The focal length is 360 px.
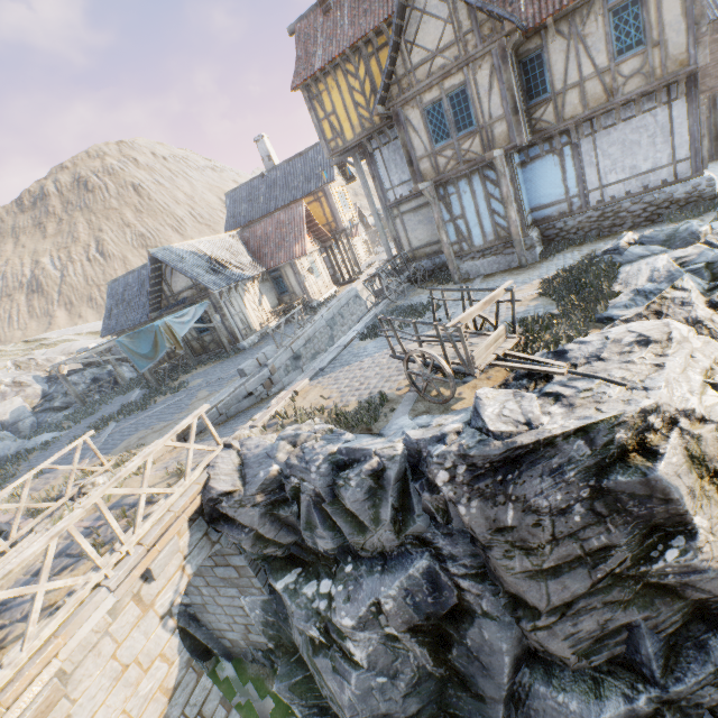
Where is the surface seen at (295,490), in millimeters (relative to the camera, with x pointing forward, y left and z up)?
(6879, 1215, -2526)

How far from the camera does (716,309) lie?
20.5ft

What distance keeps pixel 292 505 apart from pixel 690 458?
6.20m

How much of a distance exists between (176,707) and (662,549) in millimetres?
8197

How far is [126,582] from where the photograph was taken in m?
5.71

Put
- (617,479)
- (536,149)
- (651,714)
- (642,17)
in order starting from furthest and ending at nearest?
(536,149) → (642,17) → (651,714) → (617,479)

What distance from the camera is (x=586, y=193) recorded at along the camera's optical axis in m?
13.0

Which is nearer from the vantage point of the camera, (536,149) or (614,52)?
(614,52)

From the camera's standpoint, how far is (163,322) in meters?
16.2

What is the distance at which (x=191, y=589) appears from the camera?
9.59 m

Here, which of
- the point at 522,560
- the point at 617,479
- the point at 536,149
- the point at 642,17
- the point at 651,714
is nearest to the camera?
the point at 617,479

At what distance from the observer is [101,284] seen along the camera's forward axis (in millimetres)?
69562

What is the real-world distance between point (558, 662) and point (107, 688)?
278 inches

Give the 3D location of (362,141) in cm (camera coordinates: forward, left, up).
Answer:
(1647, -18, 996)

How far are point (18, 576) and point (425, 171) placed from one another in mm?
16071

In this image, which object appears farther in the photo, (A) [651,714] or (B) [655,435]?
(A) [651,714]

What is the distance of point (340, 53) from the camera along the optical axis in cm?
1437

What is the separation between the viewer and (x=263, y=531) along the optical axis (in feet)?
22.7

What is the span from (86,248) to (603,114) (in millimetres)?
91696

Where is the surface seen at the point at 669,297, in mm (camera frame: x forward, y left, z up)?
(6547, -5657, 1115)

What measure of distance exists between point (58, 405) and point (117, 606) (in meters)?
21.8

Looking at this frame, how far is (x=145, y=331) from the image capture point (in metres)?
16.8

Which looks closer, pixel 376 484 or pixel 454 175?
pixel 376 484
